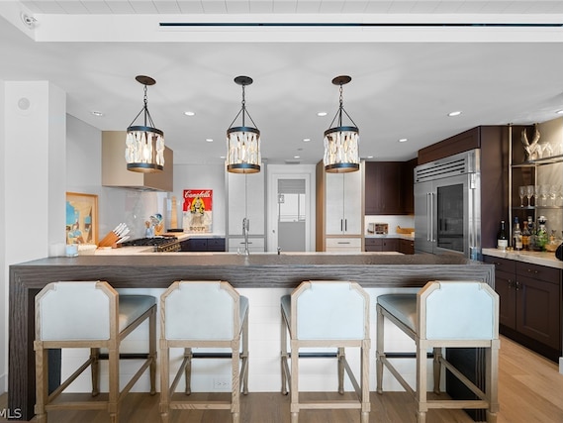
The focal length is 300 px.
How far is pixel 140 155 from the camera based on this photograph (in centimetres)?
201

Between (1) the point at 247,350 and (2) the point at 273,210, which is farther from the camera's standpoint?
(2) the point at 273,210

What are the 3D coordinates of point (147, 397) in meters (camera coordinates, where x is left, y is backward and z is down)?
(0.97, -2.12, 1.35)

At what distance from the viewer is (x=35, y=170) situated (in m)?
2.18

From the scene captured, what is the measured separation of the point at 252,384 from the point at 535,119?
383cm

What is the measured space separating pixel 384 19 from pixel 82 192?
3258mm

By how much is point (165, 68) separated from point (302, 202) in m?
4.29

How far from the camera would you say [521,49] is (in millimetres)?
1913

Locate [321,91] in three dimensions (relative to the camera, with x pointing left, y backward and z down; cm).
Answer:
(-32, -248, -99)

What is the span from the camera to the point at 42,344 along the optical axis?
1.57 m

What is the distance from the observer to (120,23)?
1726mm

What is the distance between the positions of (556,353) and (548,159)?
1825 millimetres

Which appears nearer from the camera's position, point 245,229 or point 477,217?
point 477,217

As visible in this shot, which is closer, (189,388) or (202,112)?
(189,388)

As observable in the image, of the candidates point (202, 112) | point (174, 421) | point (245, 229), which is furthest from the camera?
point (245, 229)

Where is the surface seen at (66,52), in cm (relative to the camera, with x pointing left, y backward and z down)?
(137, -184, -101)

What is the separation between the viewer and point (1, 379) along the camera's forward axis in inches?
83.7

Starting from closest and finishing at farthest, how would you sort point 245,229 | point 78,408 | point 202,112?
point 78,408 < point 202,112 < point 245,229

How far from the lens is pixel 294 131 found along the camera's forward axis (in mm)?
3659

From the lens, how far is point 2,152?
2.14 m

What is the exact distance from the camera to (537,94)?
2.63 m

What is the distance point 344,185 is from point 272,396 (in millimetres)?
4002

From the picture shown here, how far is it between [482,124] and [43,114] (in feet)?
14.0
